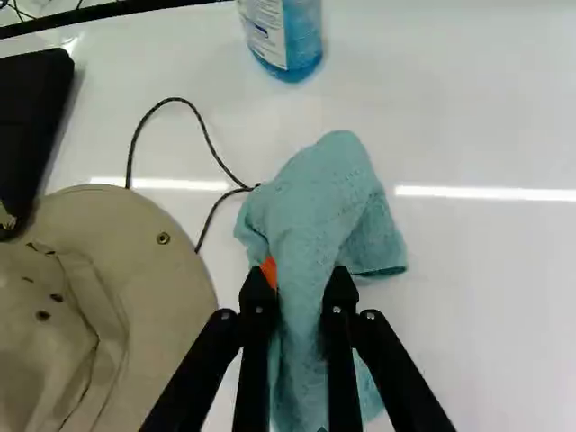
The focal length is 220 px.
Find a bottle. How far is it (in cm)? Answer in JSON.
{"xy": [286, 31], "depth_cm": 20.3}
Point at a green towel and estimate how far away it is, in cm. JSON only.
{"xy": [317, 202], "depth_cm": 11.9}
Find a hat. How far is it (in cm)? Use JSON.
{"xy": [148, 271], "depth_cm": 21.2}
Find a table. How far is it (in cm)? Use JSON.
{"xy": [490, 298], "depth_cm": 18.6}
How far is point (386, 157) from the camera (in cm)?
22.6
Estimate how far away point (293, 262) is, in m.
0.11
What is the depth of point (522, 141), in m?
0.22
